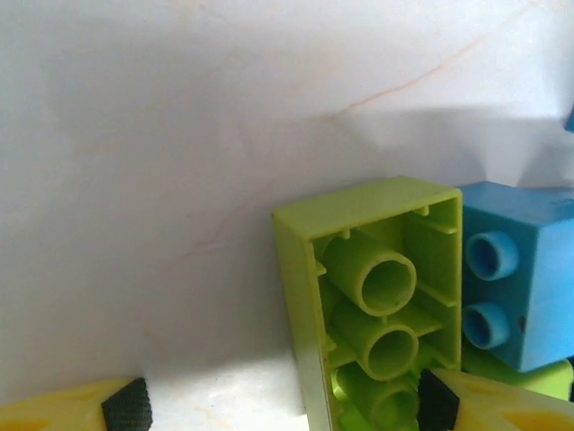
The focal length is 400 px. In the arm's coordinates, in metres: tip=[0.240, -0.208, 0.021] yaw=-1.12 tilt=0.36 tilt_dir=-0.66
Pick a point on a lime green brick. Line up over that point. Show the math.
Lime green brick: at (371, 302)
Where the gripper would land: (269, 375)
Offset right in the picture ≈ 0.015 m
Offset up in the picture ≈ 0.026 m
Picture right, in the arm's axes = (cos(yaw), sin(yaw)) = (cos(-1.12), sin(-1.12)) = (0.436, -0.900)
Picture up, in the arm's axes = (-sin(yaw), cos(yaw)) = (0.900, 0.436)
Move = offset right * picture right + offset up * picture up = 0.015 * (0.436, -0.900) + 0.026 * (0.900, 0.436) = (0.030, -0.002) m
New position = tip + move = (0.240, -0.208) + (0.030, -0.002) = (0.270, -0.210) m
Distance to move = sqrt(0.030^2 + (-0.002)^2) = 0.030 m
Lined up before moving (within 0.02 m)? 0.030 >= 0.02, so no
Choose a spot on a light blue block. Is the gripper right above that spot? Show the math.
Light blue block: at (532, 272)
Where the gripper would land: (269, 375)
Offset right in the picture ≈ 0.040 m
Offset up in the picture ≈ 0.034 m
Picture right, in the arm's axes = (cos(yaw), sin(yaw)) = (cos(-1.12), sin(-1.12)) = (0.436, -0.900)
Picture up, in the arm's axes = (-sin(yaw), cos(yaw)) = (0.900, 0.436)
Move = offset right * picture right + offset up * picture up = 0.040 * (0.436, -0.900) + 0.034 * (0.900, 0.436) = (0.048, -0.021) m
New position = tip + move = (0.240, -0.208) + (0.048, -0.021) = (0.288, -0.229) m
Distance to move = sqrt(0.048^2 + (-0.021)^2) = 0.052 m
Lined up (within 0.02 m)? 0.052 >= 0.02, so no
